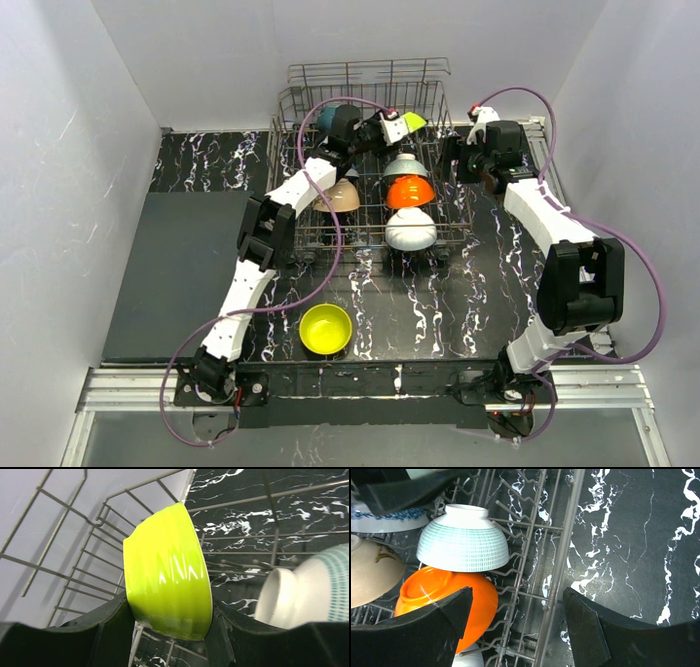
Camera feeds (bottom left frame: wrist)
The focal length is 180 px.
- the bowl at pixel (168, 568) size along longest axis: 8.1 centimetres
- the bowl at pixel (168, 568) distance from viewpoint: 9.5 centimetres
